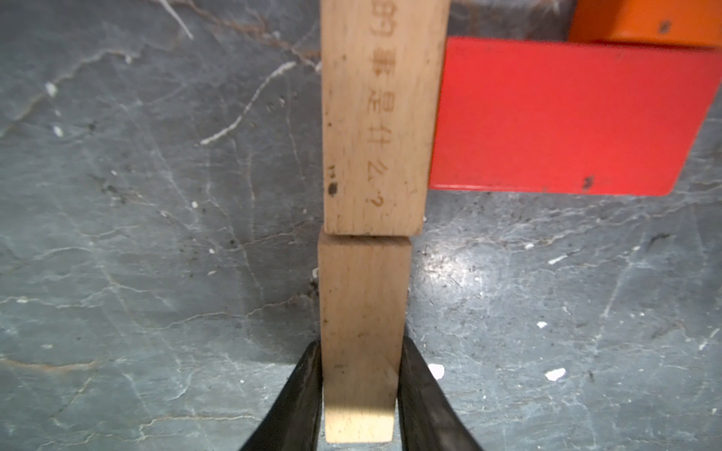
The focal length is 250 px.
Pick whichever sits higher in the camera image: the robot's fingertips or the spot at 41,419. The robot's fingertips
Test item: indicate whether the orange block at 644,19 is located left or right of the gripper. Right
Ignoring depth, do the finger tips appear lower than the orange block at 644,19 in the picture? Yes
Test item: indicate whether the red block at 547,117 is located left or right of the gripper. Right
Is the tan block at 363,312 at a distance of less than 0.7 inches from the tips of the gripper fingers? No
